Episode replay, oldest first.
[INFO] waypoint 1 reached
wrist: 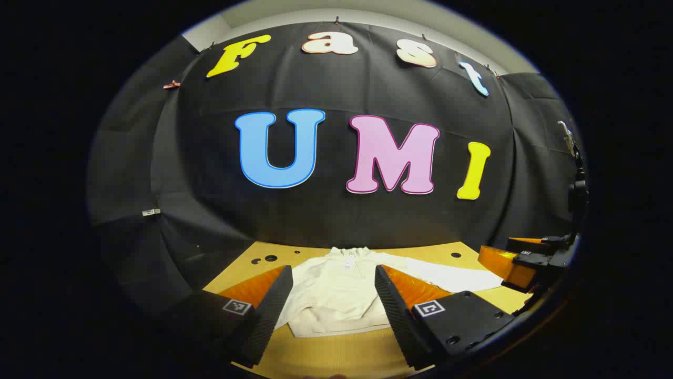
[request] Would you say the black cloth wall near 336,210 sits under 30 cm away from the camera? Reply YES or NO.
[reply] NO
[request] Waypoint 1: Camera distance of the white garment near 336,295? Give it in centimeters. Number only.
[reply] 43
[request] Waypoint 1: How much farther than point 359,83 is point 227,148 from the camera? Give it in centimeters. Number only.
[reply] 8
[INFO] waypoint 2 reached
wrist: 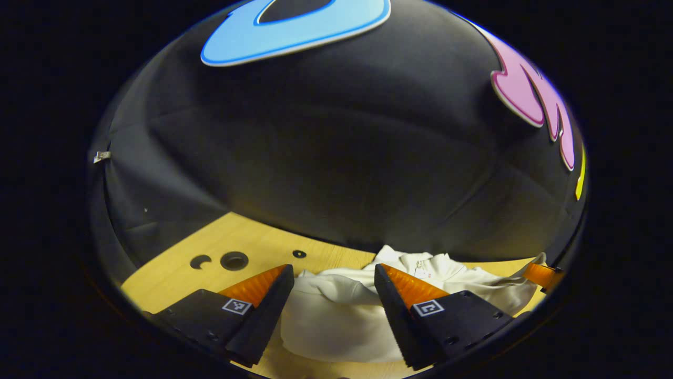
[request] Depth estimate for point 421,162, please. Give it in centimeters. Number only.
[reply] 16
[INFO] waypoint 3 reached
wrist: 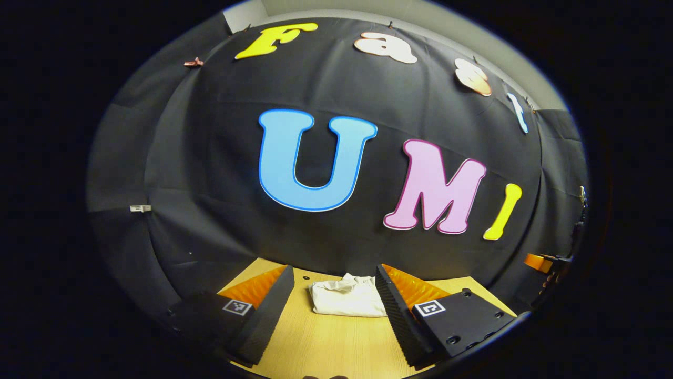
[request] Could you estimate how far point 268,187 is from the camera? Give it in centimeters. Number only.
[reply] 48
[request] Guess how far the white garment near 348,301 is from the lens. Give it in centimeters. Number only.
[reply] 46
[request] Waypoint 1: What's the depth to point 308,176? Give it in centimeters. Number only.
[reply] 59
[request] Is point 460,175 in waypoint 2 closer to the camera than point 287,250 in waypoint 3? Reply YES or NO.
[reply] YES
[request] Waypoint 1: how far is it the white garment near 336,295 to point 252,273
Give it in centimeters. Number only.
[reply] 32
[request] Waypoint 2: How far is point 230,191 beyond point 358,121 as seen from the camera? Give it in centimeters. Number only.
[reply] 12
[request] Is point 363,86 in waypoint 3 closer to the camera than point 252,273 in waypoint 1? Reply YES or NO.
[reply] YES
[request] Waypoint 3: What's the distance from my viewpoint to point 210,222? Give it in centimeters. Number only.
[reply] 53
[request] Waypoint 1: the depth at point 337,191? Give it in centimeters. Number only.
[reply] 61
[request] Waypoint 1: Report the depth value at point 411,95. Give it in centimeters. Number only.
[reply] 47
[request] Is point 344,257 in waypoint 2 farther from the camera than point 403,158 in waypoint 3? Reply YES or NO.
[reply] NO
